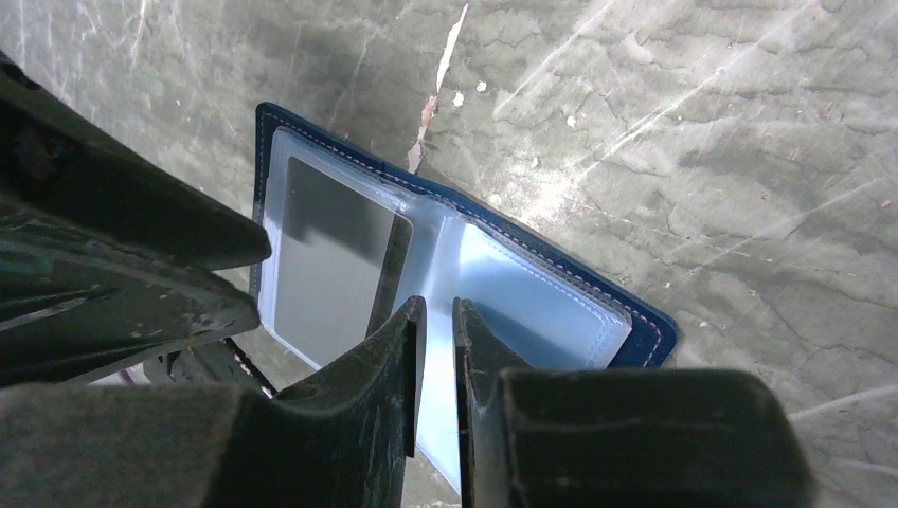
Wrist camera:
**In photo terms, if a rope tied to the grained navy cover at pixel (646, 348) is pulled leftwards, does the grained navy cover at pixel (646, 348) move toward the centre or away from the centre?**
toward the centre

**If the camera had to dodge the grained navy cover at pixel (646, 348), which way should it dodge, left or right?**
left

